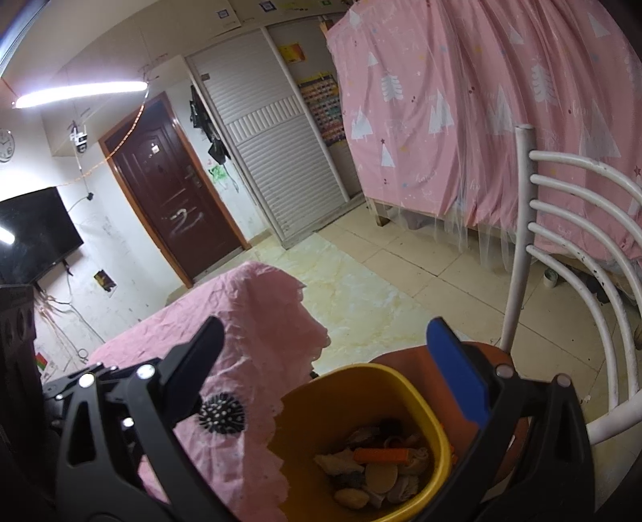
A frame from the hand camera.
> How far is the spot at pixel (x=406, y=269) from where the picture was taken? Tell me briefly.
Looks like 1.368 m.
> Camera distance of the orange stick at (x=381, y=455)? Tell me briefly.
The depth is 0.291 m.
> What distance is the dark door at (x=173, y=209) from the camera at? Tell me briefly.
2.246 m, roughly.
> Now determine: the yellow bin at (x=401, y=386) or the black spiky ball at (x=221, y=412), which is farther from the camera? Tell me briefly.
It's the yellow bin.
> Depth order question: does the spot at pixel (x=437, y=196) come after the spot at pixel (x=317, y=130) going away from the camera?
No
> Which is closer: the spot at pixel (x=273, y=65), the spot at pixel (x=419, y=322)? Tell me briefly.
the spot at pixel (x=419, y=322)
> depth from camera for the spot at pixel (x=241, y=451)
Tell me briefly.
0.151 m.
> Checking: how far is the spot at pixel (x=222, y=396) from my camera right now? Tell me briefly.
Depth: 0.199 m.
